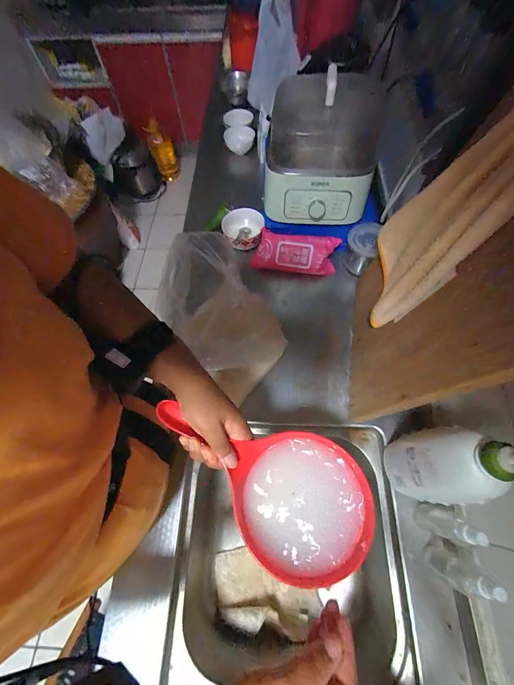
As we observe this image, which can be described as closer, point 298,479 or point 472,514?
point 298,479

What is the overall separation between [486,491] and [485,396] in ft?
0.507

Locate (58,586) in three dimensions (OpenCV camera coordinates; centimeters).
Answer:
(-16.8, 20.6, 23.9)

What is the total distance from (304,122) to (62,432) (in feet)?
2.472

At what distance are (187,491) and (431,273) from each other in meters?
0.521

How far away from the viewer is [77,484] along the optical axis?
24.0cm

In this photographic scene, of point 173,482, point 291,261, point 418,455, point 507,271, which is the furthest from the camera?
point 291,261

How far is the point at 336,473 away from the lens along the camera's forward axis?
34.5cm

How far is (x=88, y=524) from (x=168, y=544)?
26.2 cm

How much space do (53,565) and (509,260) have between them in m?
0.503

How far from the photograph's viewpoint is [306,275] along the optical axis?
0.698m

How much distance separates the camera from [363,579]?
641mm

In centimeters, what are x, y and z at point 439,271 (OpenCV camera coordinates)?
(23.0, -9.0, 35.7)

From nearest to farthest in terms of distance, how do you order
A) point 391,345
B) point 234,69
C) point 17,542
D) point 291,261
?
point 17,542 < point 391,345 < point 291,261 < point 234,69

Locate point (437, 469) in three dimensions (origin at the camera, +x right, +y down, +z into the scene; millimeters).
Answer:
(226, 160, 354)

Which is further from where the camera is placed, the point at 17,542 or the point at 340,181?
the point at 340,181

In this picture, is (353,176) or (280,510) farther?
(353,176)

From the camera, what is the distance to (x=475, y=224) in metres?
0.308

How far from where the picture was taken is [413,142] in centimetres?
68.6

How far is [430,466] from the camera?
36.7cm

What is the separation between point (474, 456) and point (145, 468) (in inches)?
15.34

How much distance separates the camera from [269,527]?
332mm

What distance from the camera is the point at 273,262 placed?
2.240 feet
